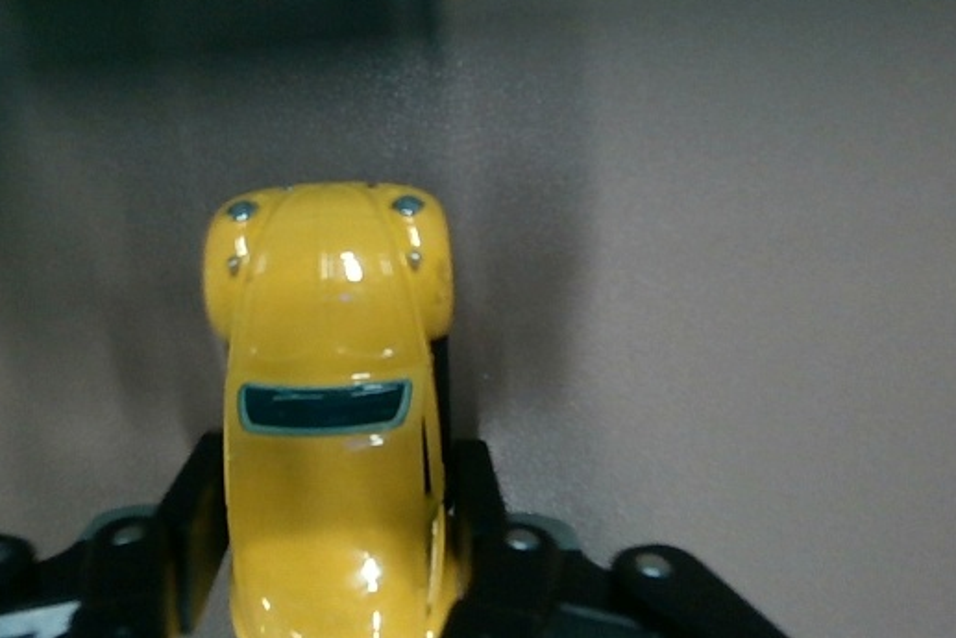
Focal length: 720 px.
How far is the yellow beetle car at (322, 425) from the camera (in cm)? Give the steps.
Physical size ≈ 4.0 cm
Edges: (224, 428), (442, 423)
Size in pixels = √((442 − 224)² + (428 − 423)²) = 218 px
Distance from the camera = focal length × physical size / size in pixels = 720 × 4.0 / 218 = 13.2 cm
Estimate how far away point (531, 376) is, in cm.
16.3
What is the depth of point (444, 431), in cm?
16.2
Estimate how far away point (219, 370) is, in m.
0.164
